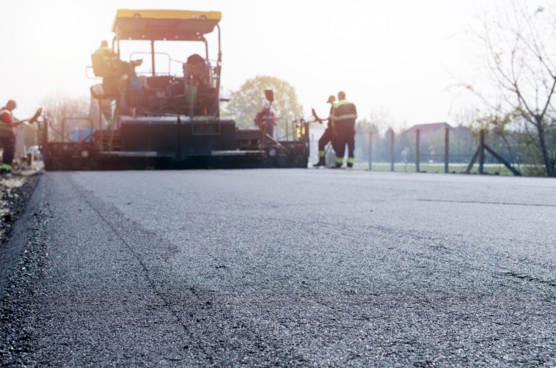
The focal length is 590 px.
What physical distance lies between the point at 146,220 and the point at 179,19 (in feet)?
31.8

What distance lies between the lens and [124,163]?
14.0 meters

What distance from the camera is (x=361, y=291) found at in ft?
7.80

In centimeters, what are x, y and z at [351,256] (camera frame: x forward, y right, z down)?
(308, 38, 38)

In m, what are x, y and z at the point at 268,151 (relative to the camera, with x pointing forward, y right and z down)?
(15.28, -0.24, -0.85)

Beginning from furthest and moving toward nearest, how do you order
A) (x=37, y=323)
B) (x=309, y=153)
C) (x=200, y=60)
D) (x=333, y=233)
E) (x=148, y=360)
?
1. (x=309, y=153)
2. (x=200, y=60)
3. (x=333, y=233)
4. (x=37, y=323)
5. (x=148, y=360)

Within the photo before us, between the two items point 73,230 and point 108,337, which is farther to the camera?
point 73,230

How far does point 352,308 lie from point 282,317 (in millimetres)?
269

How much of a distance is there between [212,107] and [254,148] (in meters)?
1.77

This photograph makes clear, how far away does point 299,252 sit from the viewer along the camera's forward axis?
3.21 meters

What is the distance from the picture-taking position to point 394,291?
2.37 meters

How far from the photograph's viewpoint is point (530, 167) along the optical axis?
14031 millimetres

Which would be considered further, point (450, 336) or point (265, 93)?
point (265, 93)

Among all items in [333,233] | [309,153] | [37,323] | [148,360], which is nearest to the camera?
[148,360]

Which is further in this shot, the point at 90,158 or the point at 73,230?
the point at 90,158

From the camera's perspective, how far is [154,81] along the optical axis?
1363 cm

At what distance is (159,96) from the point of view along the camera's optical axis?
1370cm

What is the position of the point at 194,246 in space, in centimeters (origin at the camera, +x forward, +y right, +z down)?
(342, -49, 36)

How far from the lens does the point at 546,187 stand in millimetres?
7430

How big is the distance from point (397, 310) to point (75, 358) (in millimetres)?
1094

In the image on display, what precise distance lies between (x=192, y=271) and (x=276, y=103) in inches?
2101

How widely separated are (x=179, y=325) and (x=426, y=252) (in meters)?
1.63

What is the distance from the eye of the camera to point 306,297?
2.30 metres
